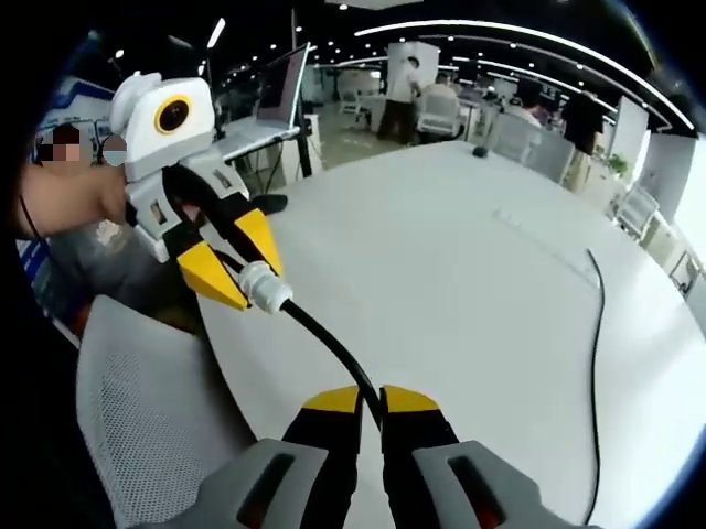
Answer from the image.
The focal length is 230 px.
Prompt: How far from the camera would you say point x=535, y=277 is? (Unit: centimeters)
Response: Approximately 32.5 cm.

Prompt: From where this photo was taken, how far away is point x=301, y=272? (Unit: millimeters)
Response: Around 347 mm.

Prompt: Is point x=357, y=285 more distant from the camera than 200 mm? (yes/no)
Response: Yes.

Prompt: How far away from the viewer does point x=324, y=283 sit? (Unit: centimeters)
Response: 33.1 cm or so.

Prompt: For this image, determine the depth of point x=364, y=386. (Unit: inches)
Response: 4.2 in or so.

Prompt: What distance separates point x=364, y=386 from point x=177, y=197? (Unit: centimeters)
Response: 19.5 cm

